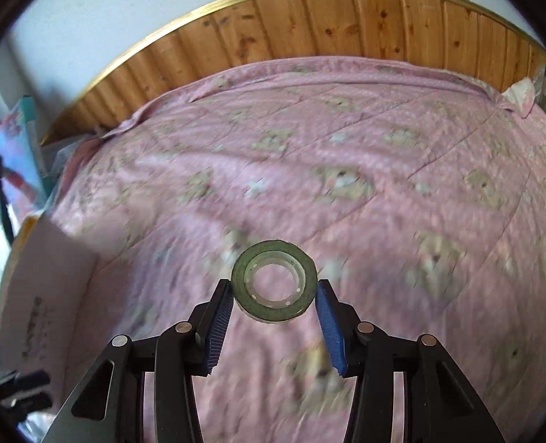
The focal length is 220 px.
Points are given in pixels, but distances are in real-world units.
Q1. How far apart, point to point, are point (x=208, y=71) and point (x=356, y=215)?
A1. It's about 46.4 centimetres.

Q2. How far apart, point to point, are point (x=448, y=164) and point (x=422, y=222)?
A2. It's about 9.9 centimetres.

Q3. How far apart, point to point, are point (x=267, y=325) and point (x=329, y=321)?
A3. It's about 8.5 centimetres.

Q4. Guess how far point (x=356, y=215) is from the lens.
A4. 18.9 centimetres from the camera.

Q5. between point (x=329, y=321) and point (x=422, y=222) which is further from camera
A5. My answer is point (x=422, y=222).

Q6. Which is at less depth: point (x=208, y=71) or point (x=448, y=164)?
A6. Point (x=448, y=164) is nearer.

